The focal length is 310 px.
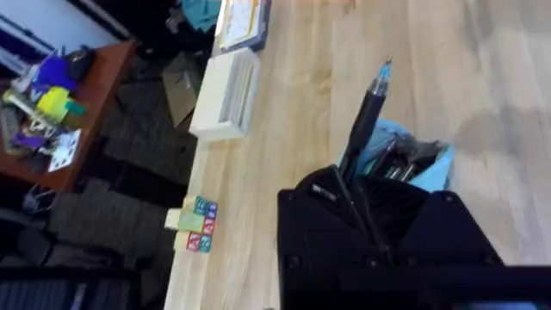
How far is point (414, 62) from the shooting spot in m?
0.51

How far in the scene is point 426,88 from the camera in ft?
1.59

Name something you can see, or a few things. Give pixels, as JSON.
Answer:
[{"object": "pen", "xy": [366, 116]}]

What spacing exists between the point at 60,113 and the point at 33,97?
32.1 centimetres

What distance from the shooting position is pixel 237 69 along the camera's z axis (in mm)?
670

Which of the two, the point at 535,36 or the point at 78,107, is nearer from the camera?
the point at 535,36

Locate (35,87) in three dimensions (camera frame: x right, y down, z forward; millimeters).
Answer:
(-1184, -355, 1562)

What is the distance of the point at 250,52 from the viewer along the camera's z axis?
2.204 feet

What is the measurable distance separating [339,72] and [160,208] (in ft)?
5.93

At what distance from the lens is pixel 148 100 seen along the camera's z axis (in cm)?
275.8

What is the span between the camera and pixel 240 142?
2.110ft

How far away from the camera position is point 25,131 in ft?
4.32

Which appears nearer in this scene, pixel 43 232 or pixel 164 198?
pixel 43 232

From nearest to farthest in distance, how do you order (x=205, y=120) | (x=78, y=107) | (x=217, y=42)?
(x=205, y=120) < (x=217, y=42) < (x=78, y=107)

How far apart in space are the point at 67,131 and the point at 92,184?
4.951 feet

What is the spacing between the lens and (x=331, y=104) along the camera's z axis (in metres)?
0.56

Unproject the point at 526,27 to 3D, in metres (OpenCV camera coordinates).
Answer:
(0.360, -0.187, 0.445)

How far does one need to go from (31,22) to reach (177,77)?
4.262 feet
